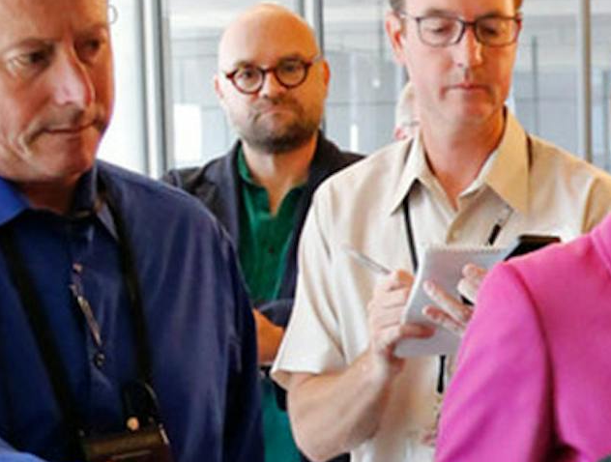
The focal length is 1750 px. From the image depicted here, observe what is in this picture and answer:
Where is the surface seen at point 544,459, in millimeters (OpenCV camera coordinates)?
(225, 216, 1639)

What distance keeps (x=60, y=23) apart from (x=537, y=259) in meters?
0.55

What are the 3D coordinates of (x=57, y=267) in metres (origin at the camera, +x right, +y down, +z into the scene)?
(-0.26, 0.04, 1.90)

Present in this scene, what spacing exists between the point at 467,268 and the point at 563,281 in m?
0.52

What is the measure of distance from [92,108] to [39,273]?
7.3 inches

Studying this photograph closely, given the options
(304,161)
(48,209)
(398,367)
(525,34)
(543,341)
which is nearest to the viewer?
(543,341)

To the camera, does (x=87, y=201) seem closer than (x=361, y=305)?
Yes

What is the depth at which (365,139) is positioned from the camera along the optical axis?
1408 centimetres

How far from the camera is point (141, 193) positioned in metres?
2.07

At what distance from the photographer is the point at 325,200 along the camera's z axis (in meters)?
2.74

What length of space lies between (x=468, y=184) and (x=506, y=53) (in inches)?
8.9

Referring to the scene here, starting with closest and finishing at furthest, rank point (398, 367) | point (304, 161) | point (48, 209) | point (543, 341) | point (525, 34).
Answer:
point (543, 341) < point (48, 209) < point (398, 367) < point (304, 161) < point (525, 34)

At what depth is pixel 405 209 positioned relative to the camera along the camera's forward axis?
2692 millimetres

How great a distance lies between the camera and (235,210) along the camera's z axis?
165 inches

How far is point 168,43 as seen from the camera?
14.8 metres

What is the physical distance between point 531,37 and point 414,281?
11650 mm

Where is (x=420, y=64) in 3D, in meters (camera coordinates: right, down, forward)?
(0.18, -0.26, 2.72)

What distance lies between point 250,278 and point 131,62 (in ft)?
34.9

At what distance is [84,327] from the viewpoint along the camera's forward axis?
1883 millimetres

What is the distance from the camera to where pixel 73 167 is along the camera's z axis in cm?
186

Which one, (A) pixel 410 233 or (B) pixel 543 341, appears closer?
(B) pixel 543 341

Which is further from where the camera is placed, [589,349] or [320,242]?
[320,242]

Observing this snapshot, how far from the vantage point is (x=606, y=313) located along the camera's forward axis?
165 cm
